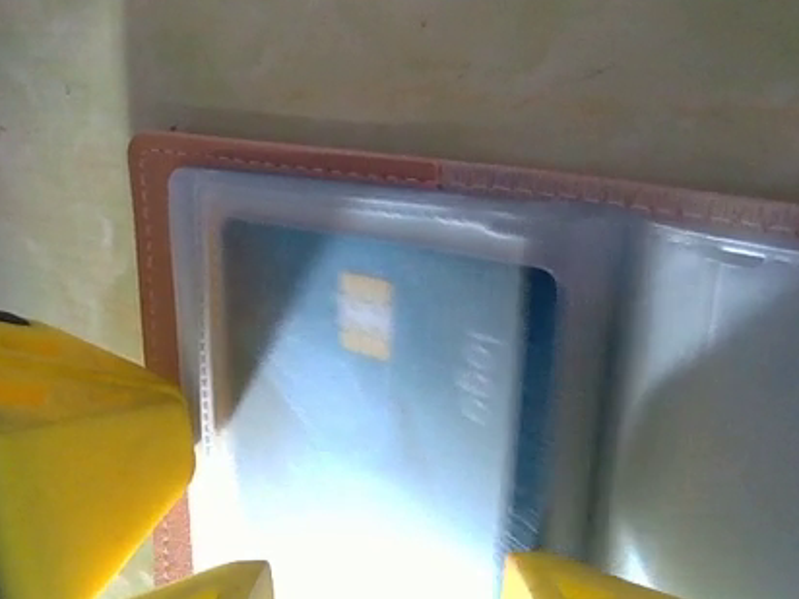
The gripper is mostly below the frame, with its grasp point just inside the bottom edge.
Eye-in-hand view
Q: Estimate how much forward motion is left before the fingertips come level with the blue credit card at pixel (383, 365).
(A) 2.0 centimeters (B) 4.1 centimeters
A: A
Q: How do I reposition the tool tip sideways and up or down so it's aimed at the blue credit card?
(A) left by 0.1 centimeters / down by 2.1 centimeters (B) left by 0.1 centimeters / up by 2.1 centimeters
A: B
